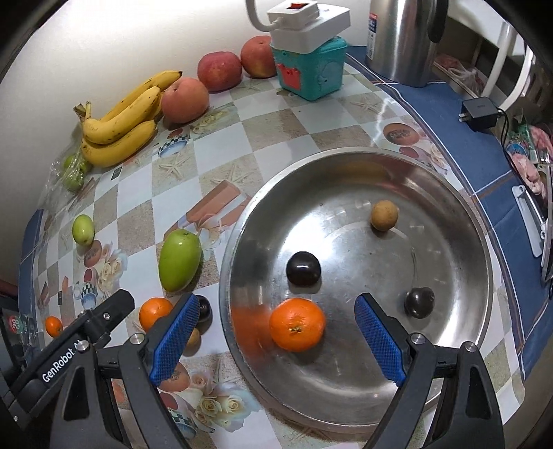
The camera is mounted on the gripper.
What's the depth to the point at (273,365), in cm? Reply in plain English.
Along the camera's viewing axis, the point at (273,365) is 14.2cm out.

Compute the depth of the point at (414,240) in camera coordinates. In cm, please. Reply in plain English.
The point at (414,240) lies at roughly 16.7cm from the camera.

I'm wondering how far the point at (337,397) is from the point at (273,365). In cm, please. Reply in plain English.
The segment joining the point at (273,365) and the point at (337,397) has a length of 6.1cm.

